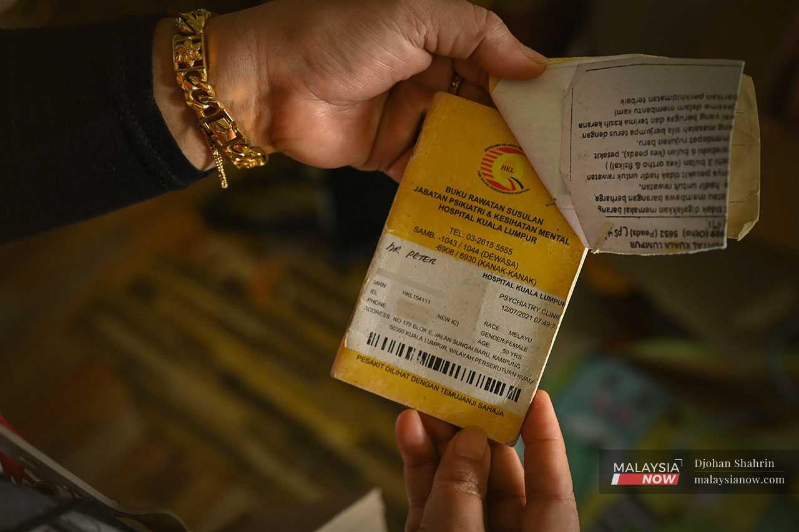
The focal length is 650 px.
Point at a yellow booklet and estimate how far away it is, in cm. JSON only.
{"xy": [464, 277], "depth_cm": 25.9}
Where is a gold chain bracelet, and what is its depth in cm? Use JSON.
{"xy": [207, 96], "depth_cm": 28.2}
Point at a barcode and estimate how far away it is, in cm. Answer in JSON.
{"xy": [444, 367], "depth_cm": 26.0}
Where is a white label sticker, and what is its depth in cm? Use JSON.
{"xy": [455, 324], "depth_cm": 25.9}
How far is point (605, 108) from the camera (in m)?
0.247
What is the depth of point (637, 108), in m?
0.242
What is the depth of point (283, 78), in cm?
29.2
